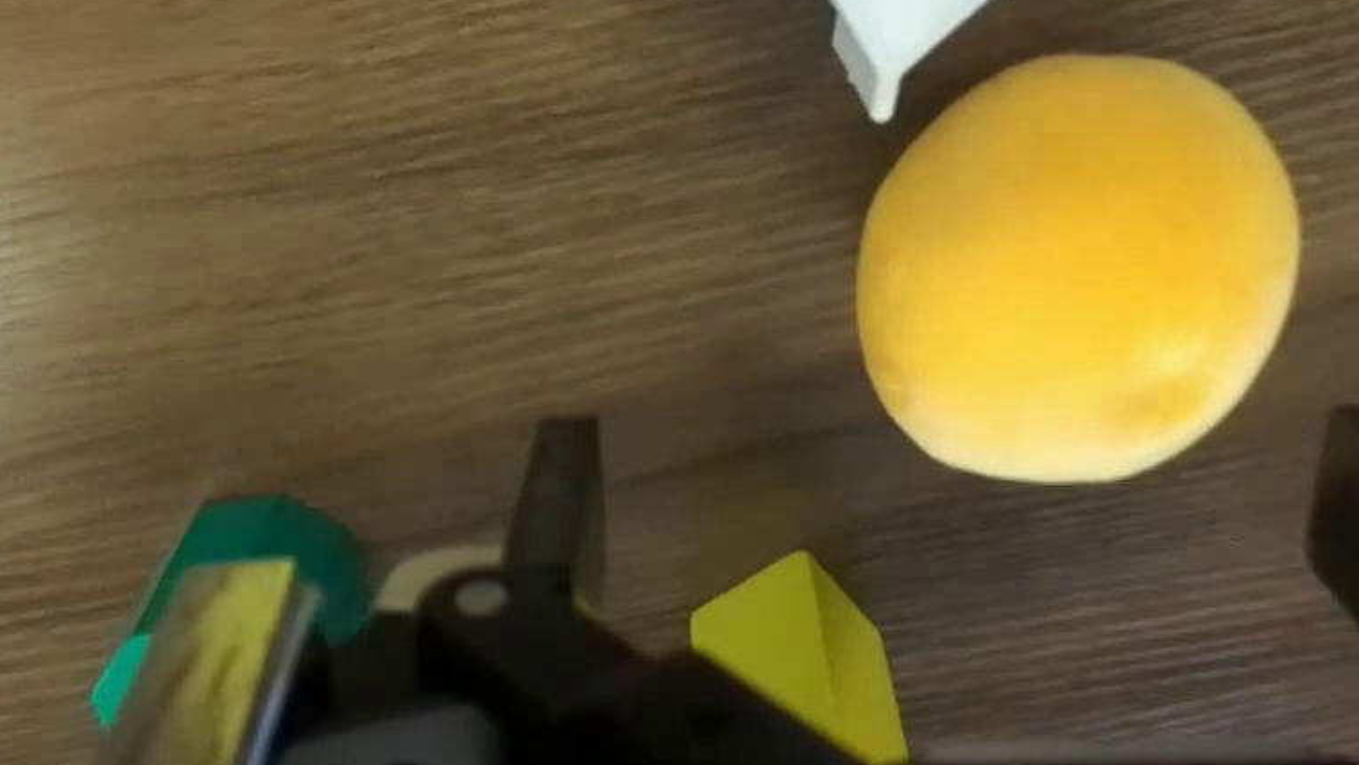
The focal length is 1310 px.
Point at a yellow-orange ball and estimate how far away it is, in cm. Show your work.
Pixel: (1082, 226)
Endpoints: (858, 268), (1295, 268)
Apparent span = 1295 - 858 = 437 px
Physical span: about 6.3 cm
Depth = focal length * physical span / apparent span = 1310 * 6.3 / 437 = 18.9 cm
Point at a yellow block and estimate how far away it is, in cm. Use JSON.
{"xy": [779, 629], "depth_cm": 25.8}
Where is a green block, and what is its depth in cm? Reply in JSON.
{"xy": [264, 527], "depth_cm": 24.5}
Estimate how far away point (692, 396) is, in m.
0.251
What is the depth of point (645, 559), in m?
0.268
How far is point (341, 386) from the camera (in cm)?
24.7
